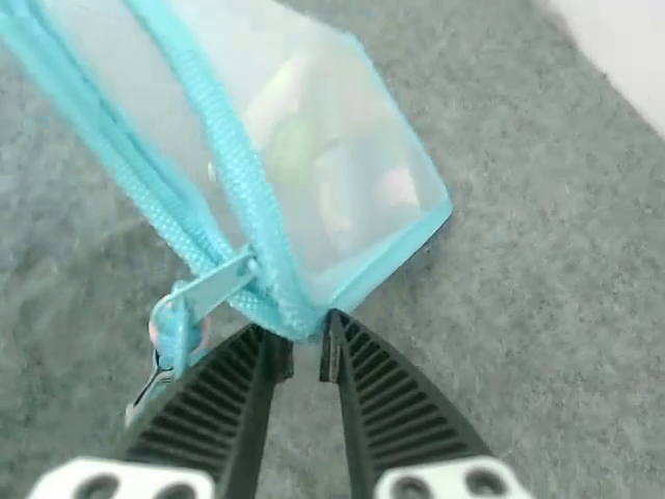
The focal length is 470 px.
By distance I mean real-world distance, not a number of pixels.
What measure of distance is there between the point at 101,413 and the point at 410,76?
0.860 ft

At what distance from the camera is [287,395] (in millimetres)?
230

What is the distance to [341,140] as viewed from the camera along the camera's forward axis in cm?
26.0

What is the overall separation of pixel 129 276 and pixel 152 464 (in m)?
0.170

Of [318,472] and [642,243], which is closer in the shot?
[318,472]

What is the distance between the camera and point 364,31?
1.024 feet

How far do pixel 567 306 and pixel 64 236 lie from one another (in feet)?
0.915

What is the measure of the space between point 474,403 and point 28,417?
0.213m

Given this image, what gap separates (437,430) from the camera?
0.291 feet

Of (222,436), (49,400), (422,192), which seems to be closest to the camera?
(222,436)

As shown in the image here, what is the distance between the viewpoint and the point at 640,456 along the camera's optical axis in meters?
0.264

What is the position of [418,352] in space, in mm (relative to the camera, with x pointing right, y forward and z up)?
(41, 252, -55)

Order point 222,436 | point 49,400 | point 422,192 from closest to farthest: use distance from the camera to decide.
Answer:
point 222,436
point 49,400
point 422,192

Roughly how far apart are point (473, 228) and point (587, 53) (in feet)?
0.558

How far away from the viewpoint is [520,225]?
0.962 feet

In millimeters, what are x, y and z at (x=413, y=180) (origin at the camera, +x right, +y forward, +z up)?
(42, 272, 41)

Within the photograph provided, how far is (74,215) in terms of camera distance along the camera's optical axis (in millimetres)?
233

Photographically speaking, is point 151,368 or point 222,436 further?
point 151,368

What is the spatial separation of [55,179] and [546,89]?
31.2 centimetres

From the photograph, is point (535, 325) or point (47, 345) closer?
point (47, 345)

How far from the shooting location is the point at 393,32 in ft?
1.041

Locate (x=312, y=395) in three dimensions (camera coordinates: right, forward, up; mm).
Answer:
(-14, 233, -72)

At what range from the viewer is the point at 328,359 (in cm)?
12.3
